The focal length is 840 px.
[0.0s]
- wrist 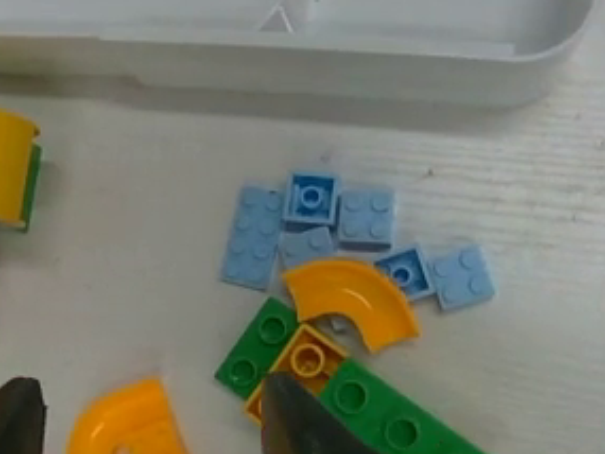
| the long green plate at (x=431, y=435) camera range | 220 mm |
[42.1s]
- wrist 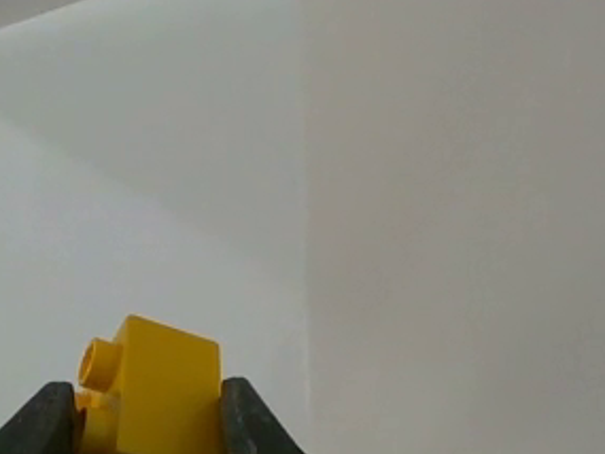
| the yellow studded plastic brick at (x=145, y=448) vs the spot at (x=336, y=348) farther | the spot at (x=336, y=348) |
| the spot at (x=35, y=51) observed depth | 1081 mm |
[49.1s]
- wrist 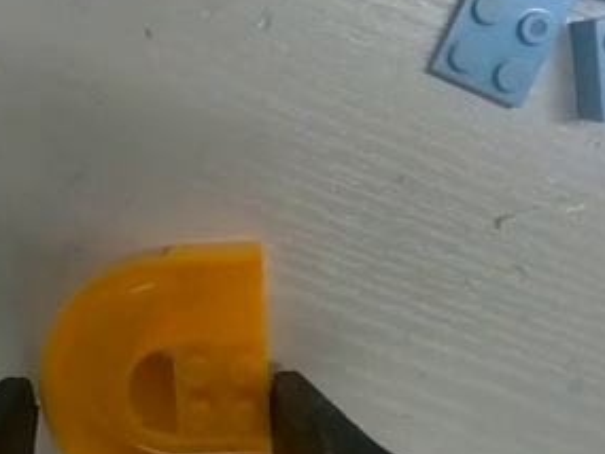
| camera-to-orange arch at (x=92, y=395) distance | 139 mm |
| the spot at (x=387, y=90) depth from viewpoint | 143 mm |
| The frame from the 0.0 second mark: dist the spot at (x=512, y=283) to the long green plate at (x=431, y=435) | 63 mm |
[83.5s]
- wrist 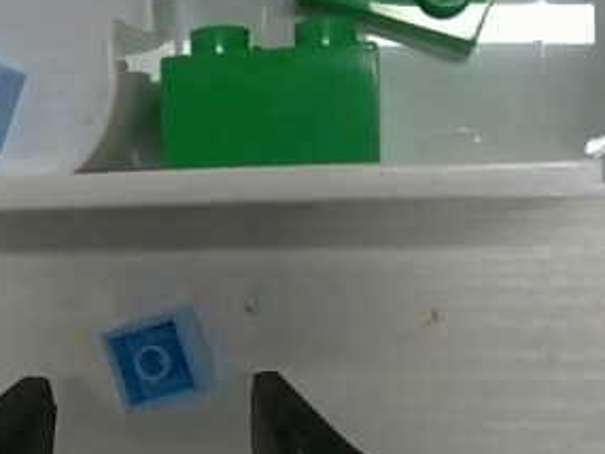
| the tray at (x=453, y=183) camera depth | 110 mm |
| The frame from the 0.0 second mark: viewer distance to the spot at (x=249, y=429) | 266 mm |
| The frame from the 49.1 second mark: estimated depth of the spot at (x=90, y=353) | 138 mm |
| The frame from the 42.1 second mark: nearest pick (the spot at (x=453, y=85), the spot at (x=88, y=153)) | the spot at (x=453, y=85) |
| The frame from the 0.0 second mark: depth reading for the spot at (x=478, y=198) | 268 mm |
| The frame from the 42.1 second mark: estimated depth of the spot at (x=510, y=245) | 705 mm |
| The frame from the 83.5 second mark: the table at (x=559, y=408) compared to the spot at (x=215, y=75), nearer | the spot at (x=215, y=75) |
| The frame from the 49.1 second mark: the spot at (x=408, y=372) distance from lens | 153 mm |
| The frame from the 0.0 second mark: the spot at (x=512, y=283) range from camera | 262 mm |
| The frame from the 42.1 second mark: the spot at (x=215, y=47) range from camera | 934 mm |
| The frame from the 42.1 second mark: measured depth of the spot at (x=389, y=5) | 772 mm |
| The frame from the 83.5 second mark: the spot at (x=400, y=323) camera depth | 156 mm |
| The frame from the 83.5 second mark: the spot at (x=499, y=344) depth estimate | 154 mm |
